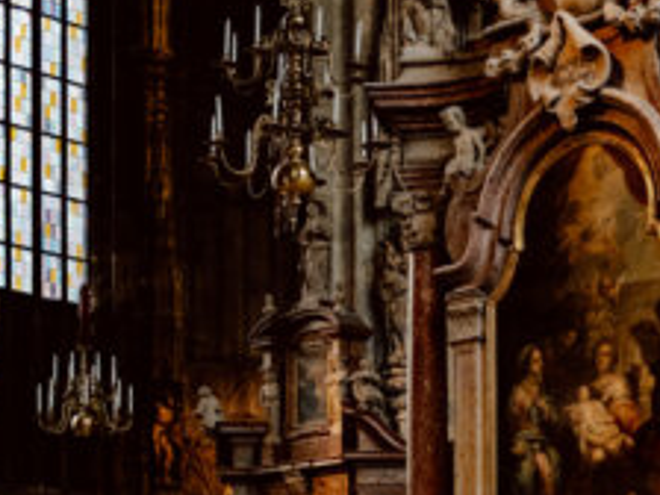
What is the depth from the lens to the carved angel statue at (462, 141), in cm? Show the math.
Opposite edges: (457, 105), (462, 185)
Real span parallel to the image plane ≈ 38.0 cm
Apparent span = √((462 − 457)² + (185 − 105)²) = 80 px
Focal length ≈ 2430 px
Distance = focal length × real span ÷ apparent span = 2430 × 38.0 ÷ 80 = 1154.2 cm
